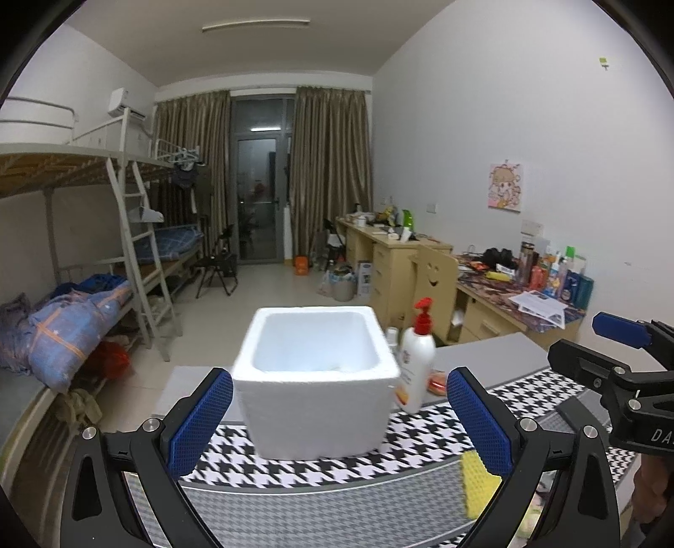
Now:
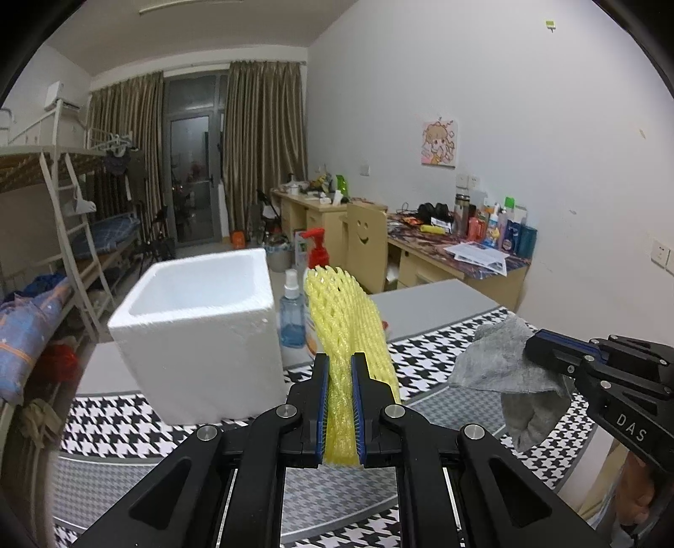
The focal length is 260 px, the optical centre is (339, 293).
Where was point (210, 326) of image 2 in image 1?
[343, 389]
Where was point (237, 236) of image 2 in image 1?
[300, 260]
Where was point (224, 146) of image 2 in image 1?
[291, 170]
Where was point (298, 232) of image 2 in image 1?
[363, 263]
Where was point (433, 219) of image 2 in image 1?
[498, 266]
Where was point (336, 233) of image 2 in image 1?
[404, 271]
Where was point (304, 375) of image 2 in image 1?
[393, 421]
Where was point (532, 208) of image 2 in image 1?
[591, 258]
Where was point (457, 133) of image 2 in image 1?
[523, 178]
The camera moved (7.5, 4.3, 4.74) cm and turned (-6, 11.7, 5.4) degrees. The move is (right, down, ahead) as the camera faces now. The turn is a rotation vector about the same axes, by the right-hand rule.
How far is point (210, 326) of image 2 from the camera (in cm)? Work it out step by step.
Match in image 1: (343, 389)
Lens distortion: too large to triangulate
Estimated depth ≈ 21.2 cm
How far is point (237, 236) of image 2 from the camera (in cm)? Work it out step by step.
Match in image 1: (300, 260)
Lens distortion: too large to triangulate
Estimated depth ≈ 308.6 cm
